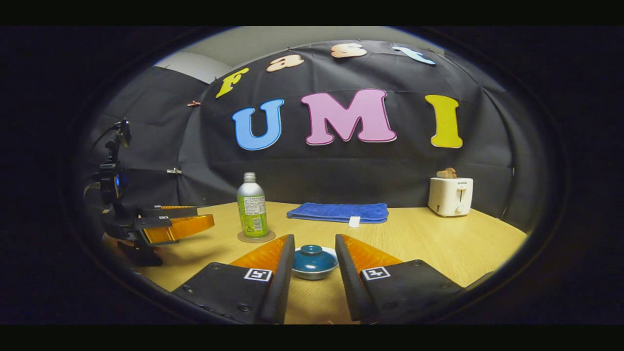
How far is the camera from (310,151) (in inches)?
21.45

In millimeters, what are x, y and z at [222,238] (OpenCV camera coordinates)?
(-216, 140, 281)

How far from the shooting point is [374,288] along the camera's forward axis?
4.9 centimetres

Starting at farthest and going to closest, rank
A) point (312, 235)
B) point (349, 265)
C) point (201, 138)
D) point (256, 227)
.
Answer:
1. point (201, 138)
2. point (312, 235)
3. point (256, 227)
4. point (349, 265)

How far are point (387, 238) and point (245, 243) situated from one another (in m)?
0.309

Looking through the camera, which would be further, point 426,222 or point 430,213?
point 430,213

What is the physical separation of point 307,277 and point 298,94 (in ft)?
2.079

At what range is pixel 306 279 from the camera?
0.514 feet

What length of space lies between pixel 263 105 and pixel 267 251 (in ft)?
2.155

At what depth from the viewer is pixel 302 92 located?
18.22 inches

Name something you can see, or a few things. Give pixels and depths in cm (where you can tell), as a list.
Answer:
- folded blue towel [338, 212]: 46.7 cm
- teacup [315, 267]: 14.5 cm
- white toaster [450, 195]

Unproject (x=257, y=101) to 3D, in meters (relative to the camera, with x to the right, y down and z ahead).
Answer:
(-0.257, -0.451, 0.531)

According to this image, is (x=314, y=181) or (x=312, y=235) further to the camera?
(x=314, y=181)

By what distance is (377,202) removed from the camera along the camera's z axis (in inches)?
20.52

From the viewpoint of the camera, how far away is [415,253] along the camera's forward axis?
0.605ft

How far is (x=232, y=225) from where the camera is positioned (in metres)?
0.371

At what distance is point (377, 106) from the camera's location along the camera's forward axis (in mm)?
402
